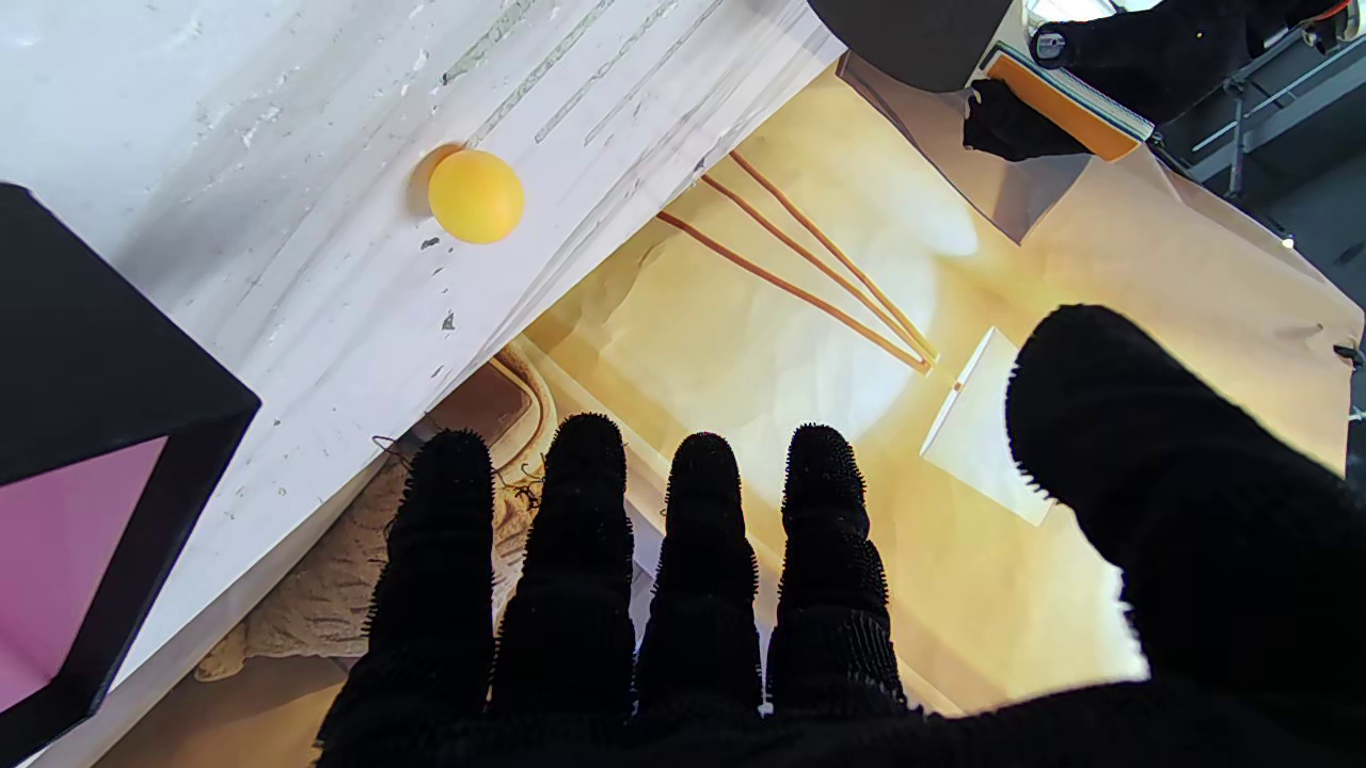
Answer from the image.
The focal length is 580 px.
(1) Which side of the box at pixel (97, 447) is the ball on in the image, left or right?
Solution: Right.
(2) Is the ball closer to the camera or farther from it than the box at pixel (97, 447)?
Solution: Farther.
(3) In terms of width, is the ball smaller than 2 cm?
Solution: No.
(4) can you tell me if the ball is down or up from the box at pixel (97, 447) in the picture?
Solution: Up.
